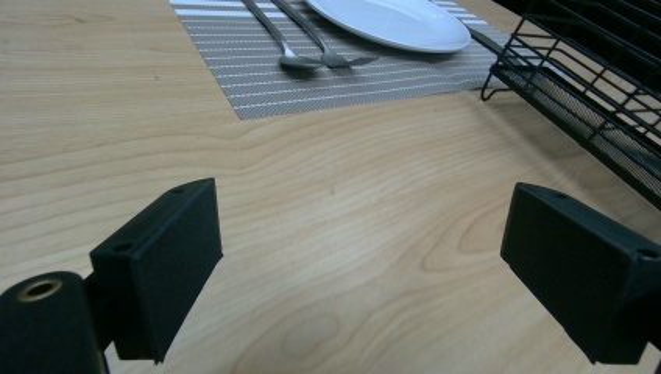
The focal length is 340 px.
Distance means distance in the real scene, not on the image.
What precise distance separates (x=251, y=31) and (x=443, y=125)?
0.187 metres

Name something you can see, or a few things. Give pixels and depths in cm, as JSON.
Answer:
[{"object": "plate", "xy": [390, 21], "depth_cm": 39.4}]

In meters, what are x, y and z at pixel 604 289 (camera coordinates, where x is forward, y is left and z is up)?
(0.067, -0.054, -0.020)

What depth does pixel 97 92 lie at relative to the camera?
200mm

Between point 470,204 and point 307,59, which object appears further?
point 307,59

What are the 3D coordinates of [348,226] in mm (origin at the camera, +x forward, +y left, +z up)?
(175, -9, -20)

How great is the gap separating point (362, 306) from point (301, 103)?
0.493 ft

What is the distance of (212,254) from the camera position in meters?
0.094

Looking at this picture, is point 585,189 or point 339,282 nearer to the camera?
point 339,282

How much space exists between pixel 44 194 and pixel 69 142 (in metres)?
0.035

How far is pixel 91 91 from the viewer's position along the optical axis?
200 millimetres

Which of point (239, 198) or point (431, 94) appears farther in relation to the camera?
point (431, 94)

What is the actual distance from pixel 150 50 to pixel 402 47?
0.709 ft

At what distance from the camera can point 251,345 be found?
0.126m

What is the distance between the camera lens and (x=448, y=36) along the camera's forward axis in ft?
1.262

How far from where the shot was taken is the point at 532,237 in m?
0.086

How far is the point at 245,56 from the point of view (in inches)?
10.59

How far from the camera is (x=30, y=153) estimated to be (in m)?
0.160
